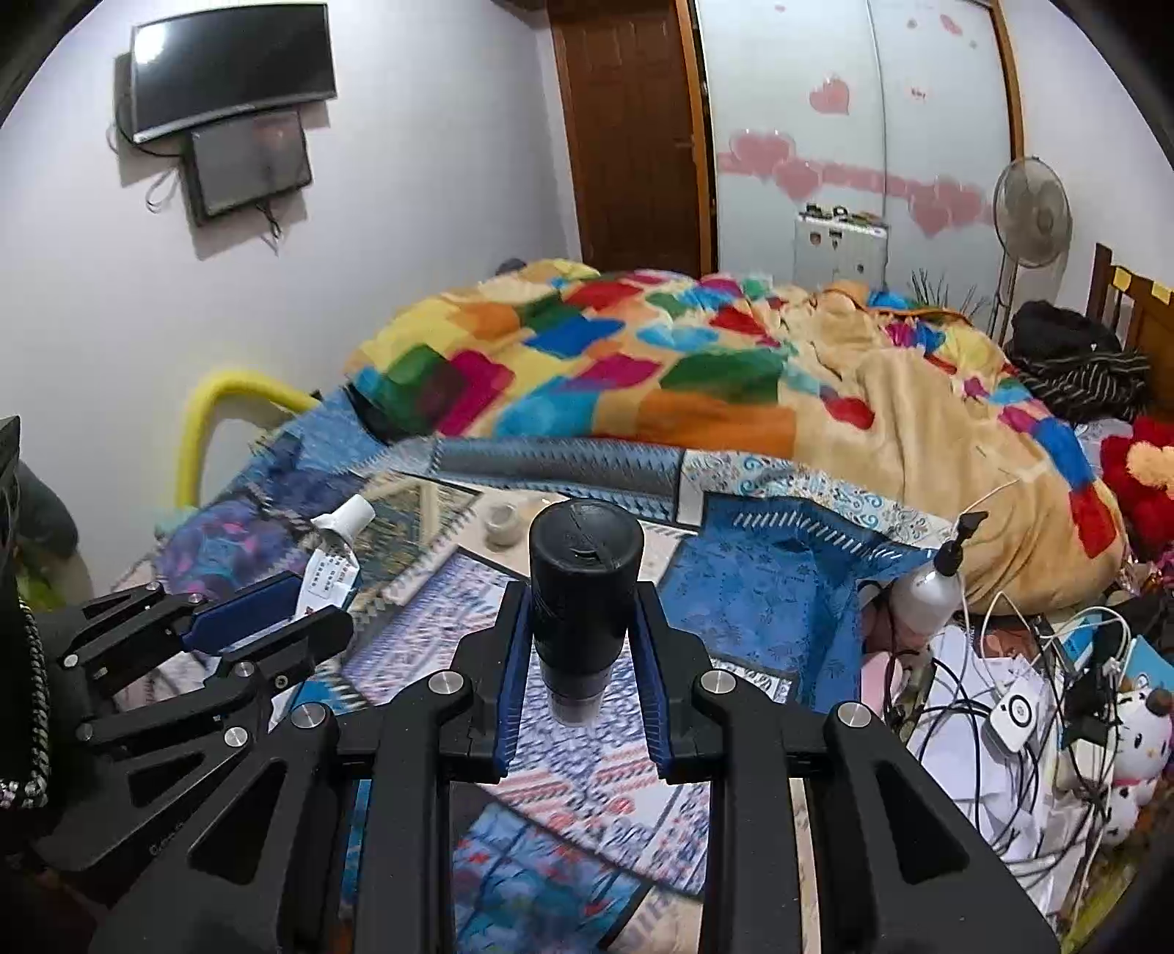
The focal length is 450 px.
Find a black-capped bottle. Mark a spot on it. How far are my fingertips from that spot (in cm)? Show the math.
Where the fingertips would meet: pixel (576, 610), depth ≈ 12.9 cm
Black-capped bottle: pixel (585, 588), depth ≈ 9.0 cm
Forward = object depth - fingertip depth = 9.0 - 12.9 = -3.9 cm
Right of the fingertips ≈ 0.1 cm
Down from the fingertips ≈ -1.6 cm
Total distance = sqrt(forward^2 + right^2 + down^2) = sqrt((-3.9)^2 + 0.1^2 + (-1.6)^2) = 4.2 cm
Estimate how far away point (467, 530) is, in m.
0.450
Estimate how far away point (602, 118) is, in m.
2.019
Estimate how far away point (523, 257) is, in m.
2.264
